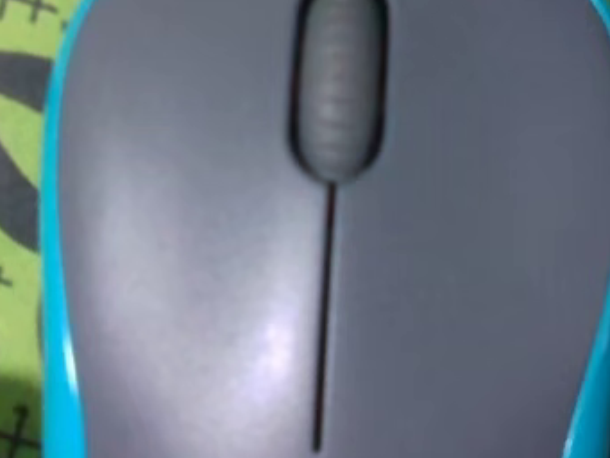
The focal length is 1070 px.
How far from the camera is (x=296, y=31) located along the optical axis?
0.328 feet

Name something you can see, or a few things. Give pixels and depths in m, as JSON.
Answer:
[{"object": "mouse", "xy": [335, 269], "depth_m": 0.099}]

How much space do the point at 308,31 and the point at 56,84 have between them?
0.03 meters

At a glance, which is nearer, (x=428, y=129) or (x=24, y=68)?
(x=428, y=129)

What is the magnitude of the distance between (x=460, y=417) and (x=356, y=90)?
3.1 cm

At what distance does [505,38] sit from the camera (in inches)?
3.93

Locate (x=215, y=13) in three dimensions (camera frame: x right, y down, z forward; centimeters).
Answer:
(-0.8, -2.0, 10.1)

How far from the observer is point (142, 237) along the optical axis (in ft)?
0.33

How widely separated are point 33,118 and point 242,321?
0.04 meters

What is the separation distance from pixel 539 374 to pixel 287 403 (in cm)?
2.3

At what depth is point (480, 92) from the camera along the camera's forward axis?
99 millimetres

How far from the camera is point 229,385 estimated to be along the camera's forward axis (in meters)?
0.10

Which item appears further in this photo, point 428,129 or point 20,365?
point 20,365

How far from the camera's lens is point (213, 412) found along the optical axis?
0.328 feet

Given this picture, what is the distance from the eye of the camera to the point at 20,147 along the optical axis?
12.3 cm

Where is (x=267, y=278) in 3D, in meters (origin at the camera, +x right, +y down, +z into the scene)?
(-0.003, 0.005, 0.099)

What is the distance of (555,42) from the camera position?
0.329ft
